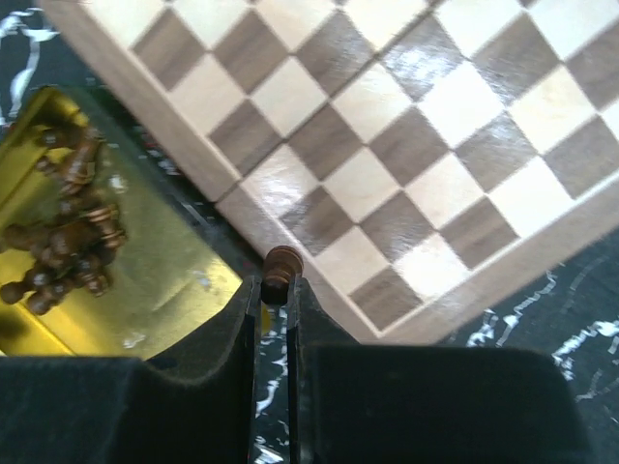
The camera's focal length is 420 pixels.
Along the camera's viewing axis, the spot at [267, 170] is 22 cm out.
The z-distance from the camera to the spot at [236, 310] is 11 cm.
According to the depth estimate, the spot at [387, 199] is 22 cm from the camera.
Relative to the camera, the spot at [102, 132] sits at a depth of 20 cm.
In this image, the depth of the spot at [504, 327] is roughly 26 cm.
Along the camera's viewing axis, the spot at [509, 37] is 19 cm out.
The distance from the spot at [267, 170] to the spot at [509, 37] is 13 cm.
